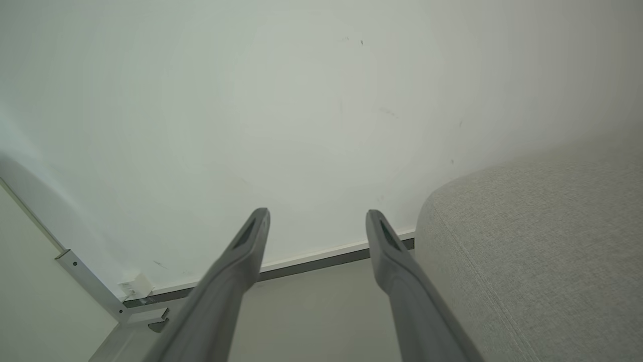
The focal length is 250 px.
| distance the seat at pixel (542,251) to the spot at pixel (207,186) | 745 millimeters |
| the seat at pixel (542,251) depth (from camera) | 237 millimeters |
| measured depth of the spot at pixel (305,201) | 726 millimeters |
